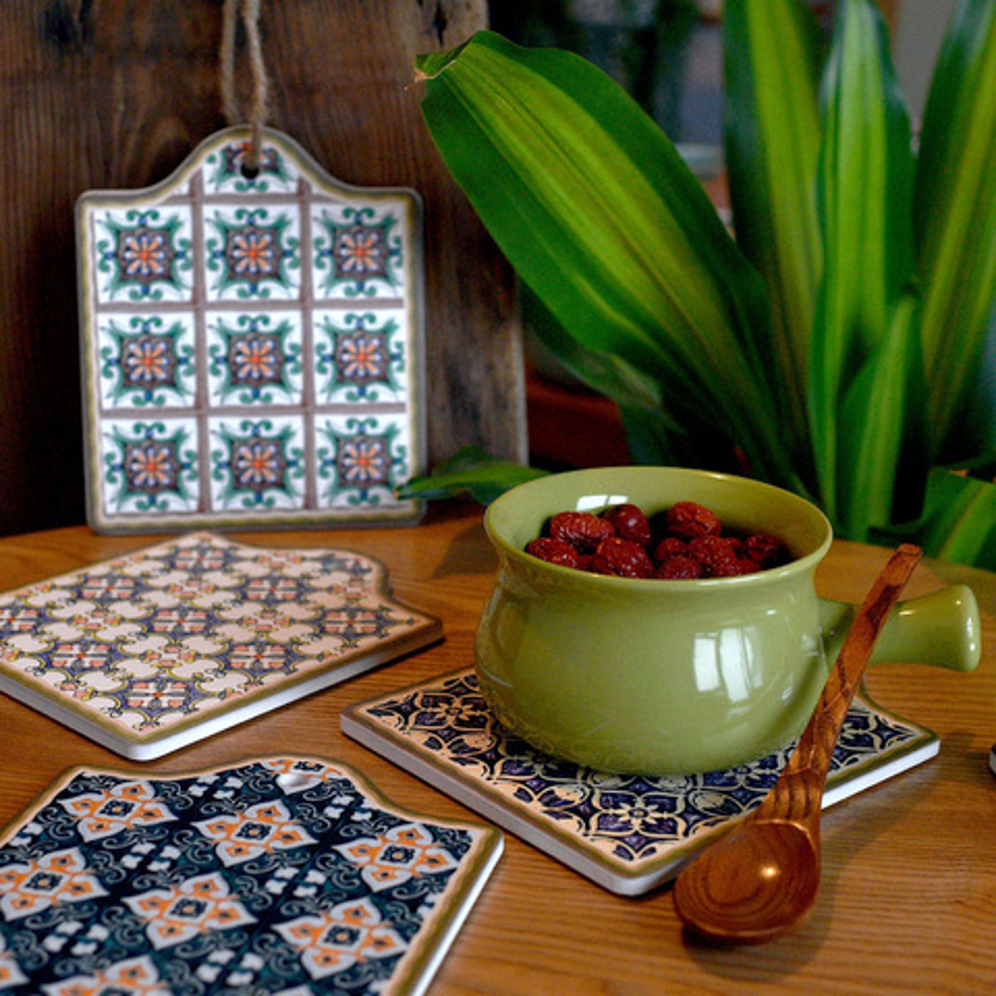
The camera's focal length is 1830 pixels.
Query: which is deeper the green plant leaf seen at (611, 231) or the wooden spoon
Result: green plant leaf
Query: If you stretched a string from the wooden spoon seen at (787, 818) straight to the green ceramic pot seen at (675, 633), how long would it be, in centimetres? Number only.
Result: 7.0
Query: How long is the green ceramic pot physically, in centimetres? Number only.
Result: 16.8
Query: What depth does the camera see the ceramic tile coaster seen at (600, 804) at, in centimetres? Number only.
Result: 61.9
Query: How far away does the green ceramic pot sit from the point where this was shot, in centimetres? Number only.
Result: 60.8
